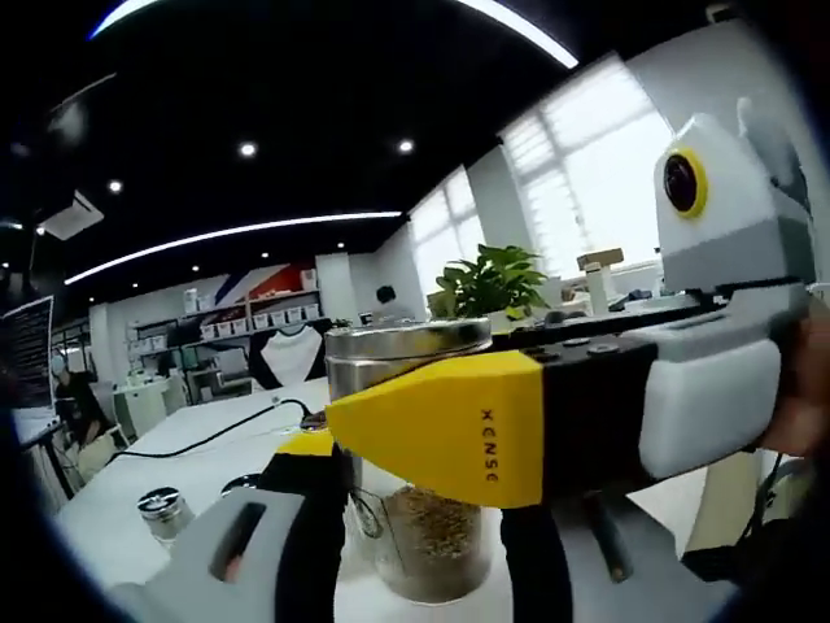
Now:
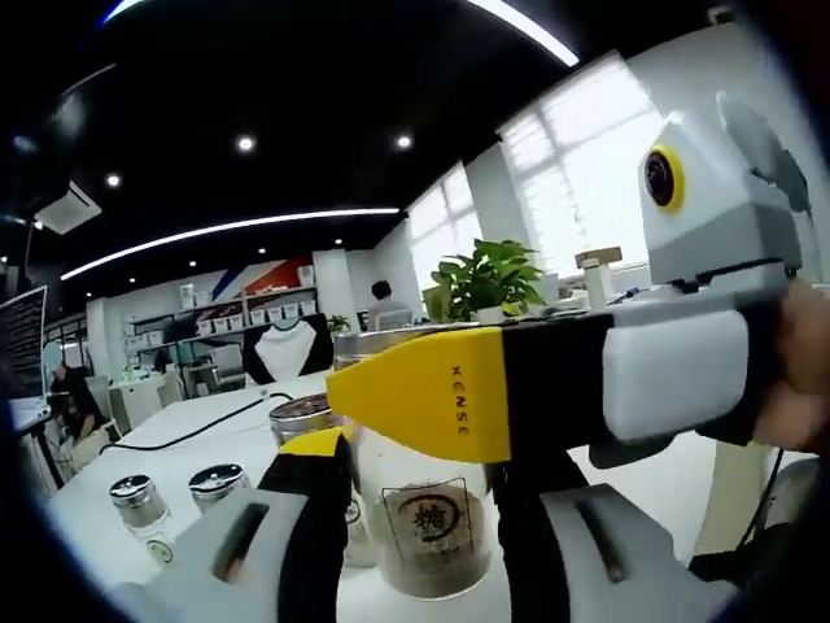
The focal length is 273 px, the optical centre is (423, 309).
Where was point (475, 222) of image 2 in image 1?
[477, 225]
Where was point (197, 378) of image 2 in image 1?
[201, 382]
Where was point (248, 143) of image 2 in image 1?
[250, 148]
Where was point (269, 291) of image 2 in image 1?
[272, 295]
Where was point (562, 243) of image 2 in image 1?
[563, 244]
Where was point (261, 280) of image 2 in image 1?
[264, 285]
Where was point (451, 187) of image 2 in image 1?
[453, 190]
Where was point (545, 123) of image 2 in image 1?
[545, 126]
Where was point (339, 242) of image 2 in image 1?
[341, 245]
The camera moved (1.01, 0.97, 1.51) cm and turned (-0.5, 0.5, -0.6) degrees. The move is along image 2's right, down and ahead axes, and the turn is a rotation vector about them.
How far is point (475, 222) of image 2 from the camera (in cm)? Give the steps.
In image 1: (477, 225)
Lens distortion: small
Corrected for the turn = (477, 225) rotated by (0.5, -0.5, 0.6) degrees = (476, 223)
Parallax in x = 476 - 475 = 1 px, too small to triangulate
Depth ~ 312.3 cm
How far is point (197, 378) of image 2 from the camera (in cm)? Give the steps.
In image 1: (201, 382)
Lens distortion: too large to triangulate
Depth ~ 356.9 cm
